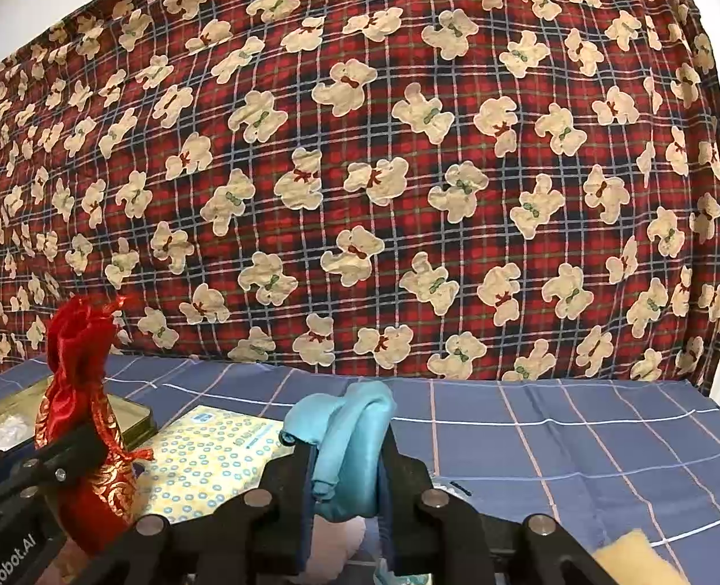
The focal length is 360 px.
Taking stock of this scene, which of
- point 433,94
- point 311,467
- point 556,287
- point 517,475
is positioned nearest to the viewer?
point 311,467

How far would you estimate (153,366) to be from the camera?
446 mm

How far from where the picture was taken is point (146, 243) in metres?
0.428

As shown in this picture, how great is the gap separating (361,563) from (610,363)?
0.436 metres

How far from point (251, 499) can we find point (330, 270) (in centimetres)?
36.0

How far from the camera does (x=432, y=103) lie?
0.372m

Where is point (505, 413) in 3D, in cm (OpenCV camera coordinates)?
(15.8, 12.5, 34.2)

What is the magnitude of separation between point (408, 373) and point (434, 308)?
0.301 ft

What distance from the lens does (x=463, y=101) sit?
368mm

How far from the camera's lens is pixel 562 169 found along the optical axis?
14.68 inches

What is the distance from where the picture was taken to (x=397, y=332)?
43.9 centimetres

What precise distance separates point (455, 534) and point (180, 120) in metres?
0.500

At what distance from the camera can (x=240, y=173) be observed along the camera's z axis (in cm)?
39.7

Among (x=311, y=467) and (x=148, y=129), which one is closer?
(x=311, y=467)

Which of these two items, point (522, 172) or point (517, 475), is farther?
point (522, 172)

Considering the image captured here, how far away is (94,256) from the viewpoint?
44.4 cm

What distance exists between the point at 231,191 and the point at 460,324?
326 mm

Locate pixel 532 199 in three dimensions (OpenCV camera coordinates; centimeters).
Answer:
(21.0, -11.9, 38.7)

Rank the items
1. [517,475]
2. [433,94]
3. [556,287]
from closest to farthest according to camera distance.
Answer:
1. [517,475]
2. [433,94]
3. [556,287]

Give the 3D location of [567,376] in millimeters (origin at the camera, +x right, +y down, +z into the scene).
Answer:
(288, 106, 419)

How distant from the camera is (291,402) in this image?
0.365 meters

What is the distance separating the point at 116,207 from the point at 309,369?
1.220ft
